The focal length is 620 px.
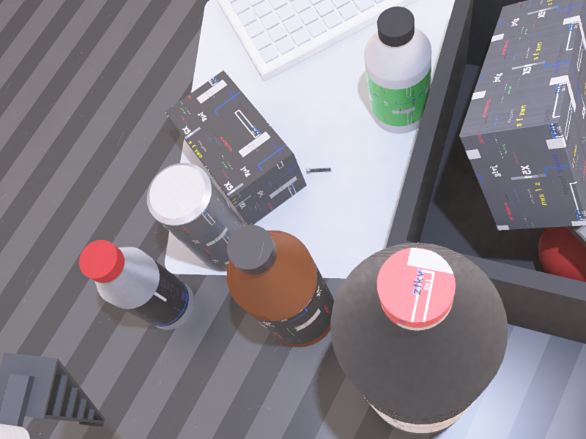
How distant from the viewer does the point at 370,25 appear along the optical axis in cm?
66.7

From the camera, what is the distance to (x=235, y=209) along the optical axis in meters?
0.62

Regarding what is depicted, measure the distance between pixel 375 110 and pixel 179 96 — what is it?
0.727 feet

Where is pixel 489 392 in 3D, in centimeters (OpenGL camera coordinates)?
(16.2, -14.3, -51.4)

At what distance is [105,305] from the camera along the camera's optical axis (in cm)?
60.7

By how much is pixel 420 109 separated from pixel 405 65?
73 mm

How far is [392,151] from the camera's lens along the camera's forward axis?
60.9 centimetres

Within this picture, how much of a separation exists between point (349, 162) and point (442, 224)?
11.0 centimetres

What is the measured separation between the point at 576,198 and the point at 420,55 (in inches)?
7.27

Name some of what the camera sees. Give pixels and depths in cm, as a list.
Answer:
- box (237, 148): 56.1 cm
- bottle (279, 284): 42.0 cm

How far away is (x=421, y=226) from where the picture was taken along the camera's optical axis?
0.55 metres

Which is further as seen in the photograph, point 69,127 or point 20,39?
point 20,39

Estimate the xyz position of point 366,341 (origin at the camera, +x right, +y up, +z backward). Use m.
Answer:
(0.034, -0.056, -0.285)

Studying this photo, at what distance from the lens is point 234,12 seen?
0.69 meters

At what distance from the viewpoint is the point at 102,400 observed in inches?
22.58

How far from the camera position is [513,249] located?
0.55 meters

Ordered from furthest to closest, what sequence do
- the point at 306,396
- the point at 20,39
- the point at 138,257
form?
1. the point at 20,39
2. the point at 306,396
3. the point at 138,257

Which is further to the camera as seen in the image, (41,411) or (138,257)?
(138,257)
